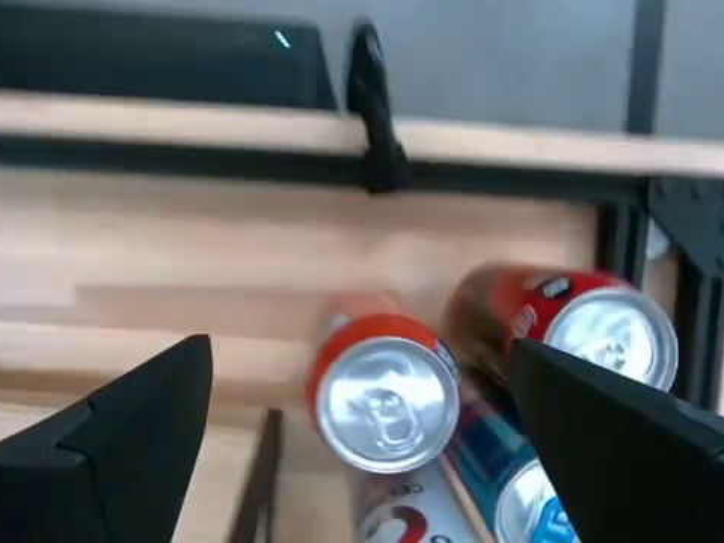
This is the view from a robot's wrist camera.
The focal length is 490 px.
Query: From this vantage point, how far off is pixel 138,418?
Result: Roughly 6.8 cm.
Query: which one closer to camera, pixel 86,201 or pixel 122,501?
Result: Pixel 122,501, I think.
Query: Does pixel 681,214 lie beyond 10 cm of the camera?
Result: yes
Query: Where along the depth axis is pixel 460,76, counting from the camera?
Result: Looks like 32.9 cm.
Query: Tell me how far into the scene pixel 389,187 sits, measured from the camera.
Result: About 28.9 cm.
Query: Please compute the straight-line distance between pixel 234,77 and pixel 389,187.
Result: About 12.3 cm.
